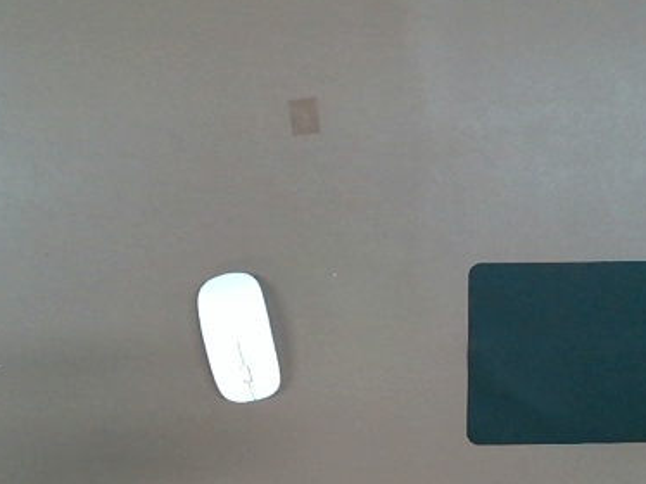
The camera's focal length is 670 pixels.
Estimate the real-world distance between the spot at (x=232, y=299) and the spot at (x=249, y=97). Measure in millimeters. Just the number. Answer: 172
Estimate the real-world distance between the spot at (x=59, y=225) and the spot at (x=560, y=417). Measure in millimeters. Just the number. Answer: 474
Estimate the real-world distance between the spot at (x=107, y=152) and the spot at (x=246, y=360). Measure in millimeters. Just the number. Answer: 214
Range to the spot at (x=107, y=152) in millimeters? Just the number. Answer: 584
